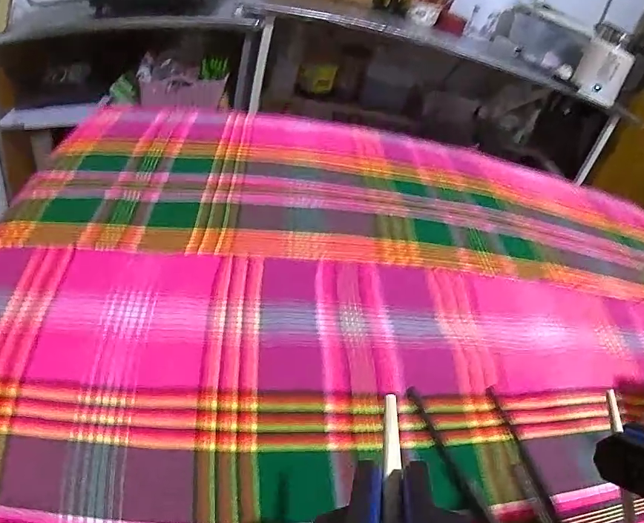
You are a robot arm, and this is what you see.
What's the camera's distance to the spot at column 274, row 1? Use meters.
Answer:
Approximately 1.025m.
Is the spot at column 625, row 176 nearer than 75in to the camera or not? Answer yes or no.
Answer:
Yes.
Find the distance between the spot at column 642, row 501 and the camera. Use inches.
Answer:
Looks like 7.6in.
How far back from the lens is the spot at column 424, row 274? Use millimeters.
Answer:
It's roughly 312mm from the lens.
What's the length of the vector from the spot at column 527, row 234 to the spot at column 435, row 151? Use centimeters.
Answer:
Estimated: 15.5cm.
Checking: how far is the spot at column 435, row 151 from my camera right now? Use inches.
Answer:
Close to 19.4in.
